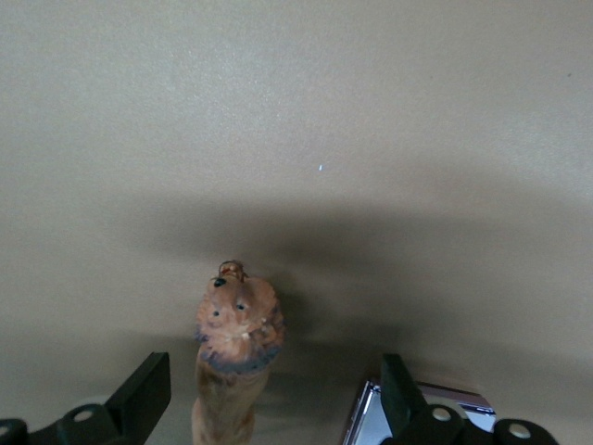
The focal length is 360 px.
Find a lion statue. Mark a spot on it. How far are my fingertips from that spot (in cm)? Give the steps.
Where the fingertips would meet: pixel (276, 362), depth ≈ 16.4 cm
Lion statue: pixel (236, 344), depth ≈ 11.8 cm
Forward = object depth - fingertip depth = 11.8 - 16.4 = -4.6 cm
Right of the fingertips ≈ -1.0 cm
Down from the fingertips ≈ -2.4 cm
Straight-line distance = √(forward² + right² + down²) = √((-4.6)² + (-1.0)² + (-2.4)²) = 5.3 cm
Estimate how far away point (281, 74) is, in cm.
16.9
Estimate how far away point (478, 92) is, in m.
0.176
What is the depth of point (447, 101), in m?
0.176
